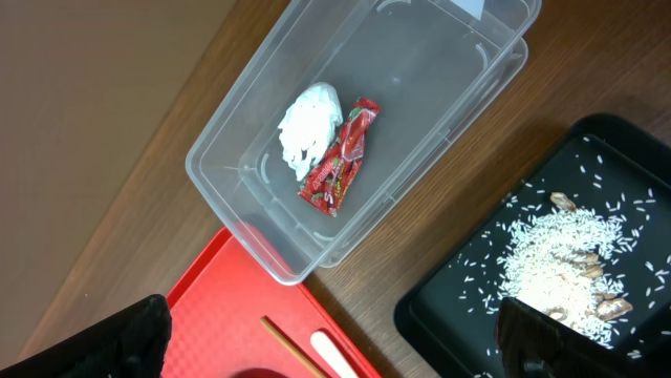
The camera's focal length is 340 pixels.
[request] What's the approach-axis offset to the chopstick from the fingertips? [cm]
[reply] 21.7 centimeters.
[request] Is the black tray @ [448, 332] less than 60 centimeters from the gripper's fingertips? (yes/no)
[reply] Yes.
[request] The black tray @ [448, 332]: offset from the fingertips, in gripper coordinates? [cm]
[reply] Right: 12.0 centimeters, down: 21.3 centimeters, forward: 18.9 centimeters.
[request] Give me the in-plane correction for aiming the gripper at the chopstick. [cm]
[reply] Left: 3.9 centimeters, down: 28.7 centimeters.
